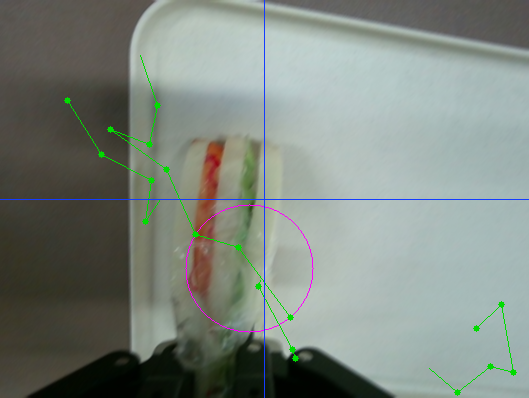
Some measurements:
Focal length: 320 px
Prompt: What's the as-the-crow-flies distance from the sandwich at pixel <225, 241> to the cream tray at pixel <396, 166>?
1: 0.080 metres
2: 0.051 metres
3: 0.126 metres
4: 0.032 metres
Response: 3

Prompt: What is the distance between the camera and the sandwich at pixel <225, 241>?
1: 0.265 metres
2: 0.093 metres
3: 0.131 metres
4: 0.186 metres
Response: 3

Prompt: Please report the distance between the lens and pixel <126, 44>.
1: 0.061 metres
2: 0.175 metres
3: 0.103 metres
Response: 2

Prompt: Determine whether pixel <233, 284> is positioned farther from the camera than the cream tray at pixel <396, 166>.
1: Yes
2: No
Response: 2

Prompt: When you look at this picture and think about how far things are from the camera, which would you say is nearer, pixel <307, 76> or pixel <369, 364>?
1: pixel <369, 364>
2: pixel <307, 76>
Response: 2

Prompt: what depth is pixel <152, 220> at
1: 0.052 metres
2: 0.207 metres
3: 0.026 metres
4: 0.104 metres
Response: 2

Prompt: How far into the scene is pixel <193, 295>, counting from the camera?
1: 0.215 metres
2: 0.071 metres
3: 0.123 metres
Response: 3

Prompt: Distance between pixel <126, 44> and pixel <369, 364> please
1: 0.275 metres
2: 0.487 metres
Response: 1

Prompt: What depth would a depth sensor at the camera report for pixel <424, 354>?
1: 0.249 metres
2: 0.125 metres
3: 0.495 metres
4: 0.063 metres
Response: 1

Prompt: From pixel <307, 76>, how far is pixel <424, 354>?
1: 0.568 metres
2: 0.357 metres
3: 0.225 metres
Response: 3

